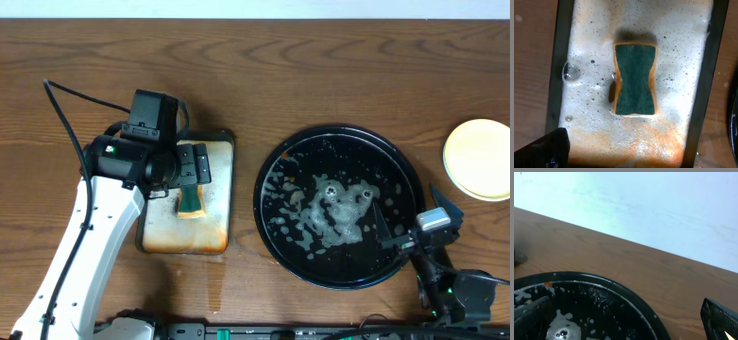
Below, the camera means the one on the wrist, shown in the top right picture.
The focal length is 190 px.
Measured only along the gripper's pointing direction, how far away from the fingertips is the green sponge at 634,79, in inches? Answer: About 5.1 in
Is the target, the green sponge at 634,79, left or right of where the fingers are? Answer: Left
